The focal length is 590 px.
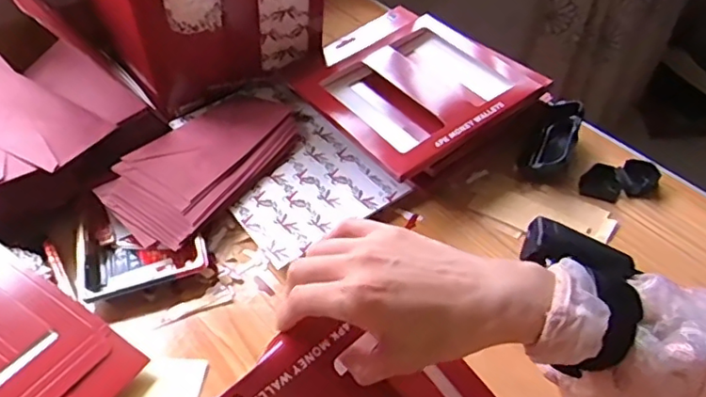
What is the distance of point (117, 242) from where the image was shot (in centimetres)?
57.2

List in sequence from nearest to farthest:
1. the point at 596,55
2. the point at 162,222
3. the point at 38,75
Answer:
the point at 162,222, the point at 38,75, the point at 596,55

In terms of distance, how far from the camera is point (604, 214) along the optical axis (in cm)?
57.9

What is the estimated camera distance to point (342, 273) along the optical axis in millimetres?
347

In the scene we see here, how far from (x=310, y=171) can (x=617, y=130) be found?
1.624 metres

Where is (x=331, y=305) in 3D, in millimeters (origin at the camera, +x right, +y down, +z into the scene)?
(-12, 61, 334)

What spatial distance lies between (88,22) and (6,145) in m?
0.259

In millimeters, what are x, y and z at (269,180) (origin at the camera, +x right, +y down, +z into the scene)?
(-87, -19, 611)

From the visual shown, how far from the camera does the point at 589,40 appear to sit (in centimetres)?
166.9

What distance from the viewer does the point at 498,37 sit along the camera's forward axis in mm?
1746

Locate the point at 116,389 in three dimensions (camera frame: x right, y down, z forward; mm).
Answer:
(-184, 149, 455)

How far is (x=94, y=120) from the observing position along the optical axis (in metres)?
0.603

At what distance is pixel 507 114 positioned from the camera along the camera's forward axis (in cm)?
60.1

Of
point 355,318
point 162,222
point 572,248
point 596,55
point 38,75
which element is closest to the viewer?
point 355,318

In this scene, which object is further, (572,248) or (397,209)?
(397,209)

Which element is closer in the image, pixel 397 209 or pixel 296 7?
pixel 397 209

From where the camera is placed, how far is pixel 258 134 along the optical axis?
64.1 centimetres

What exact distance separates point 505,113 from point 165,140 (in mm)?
357

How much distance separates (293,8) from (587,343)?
1.594 ft

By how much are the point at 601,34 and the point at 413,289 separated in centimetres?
153.9

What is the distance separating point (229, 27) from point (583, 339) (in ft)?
1.759

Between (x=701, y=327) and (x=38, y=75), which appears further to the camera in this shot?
(x=38, y=75)

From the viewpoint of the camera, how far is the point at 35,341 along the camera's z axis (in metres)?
0.471
